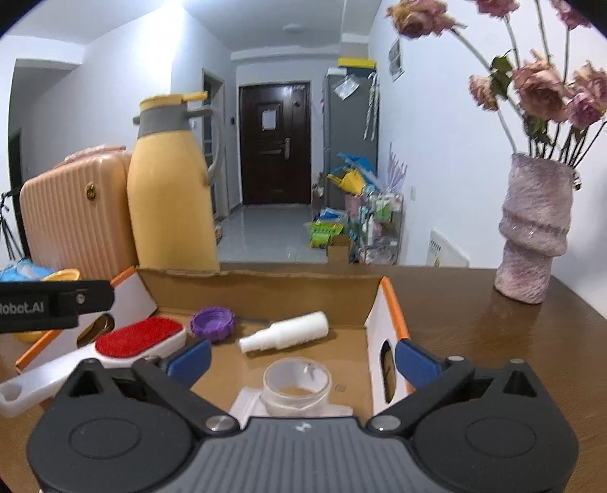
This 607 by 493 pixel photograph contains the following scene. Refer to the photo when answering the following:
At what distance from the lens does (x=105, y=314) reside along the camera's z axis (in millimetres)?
269

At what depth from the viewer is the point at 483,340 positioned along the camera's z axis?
298mm

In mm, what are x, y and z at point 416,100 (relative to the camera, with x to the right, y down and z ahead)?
(679, -1052, 1381)

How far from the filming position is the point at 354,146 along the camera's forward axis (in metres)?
2.607

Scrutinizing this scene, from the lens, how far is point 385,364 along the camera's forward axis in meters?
0.233

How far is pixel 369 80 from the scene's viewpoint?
2295 mm

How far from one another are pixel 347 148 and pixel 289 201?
196.8cm

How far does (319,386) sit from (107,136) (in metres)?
3.239

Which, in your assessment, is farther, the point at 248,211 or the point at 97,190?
the point at 248,211

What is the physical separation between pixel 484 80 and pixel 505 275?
0.336 m

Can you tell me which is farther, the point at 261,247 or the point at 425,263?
the point at 261,247

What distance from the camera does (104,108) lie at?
2.018 metres

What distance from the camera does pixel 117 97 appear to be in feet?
6.500

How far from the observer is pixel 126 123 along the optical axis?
2109mm

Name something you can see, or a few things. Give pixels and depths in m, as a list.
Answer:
- small white bottle (288, 332): 0.288 m
- purple ribbed cap (213, 322): 0.312 m
- lint brush (139, 336): 0.231 m
- cardboard box (266, 292): 0.326 m
- dark wooden counter (493, 341): 0.293 m

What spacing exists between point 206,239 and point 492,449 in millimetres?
443

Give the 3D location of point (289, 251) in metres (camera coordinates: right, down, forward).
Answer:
(-0.149, -0.214, 2.766)

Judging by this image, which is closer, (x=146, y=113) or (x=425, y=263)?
(x=146, y=113)
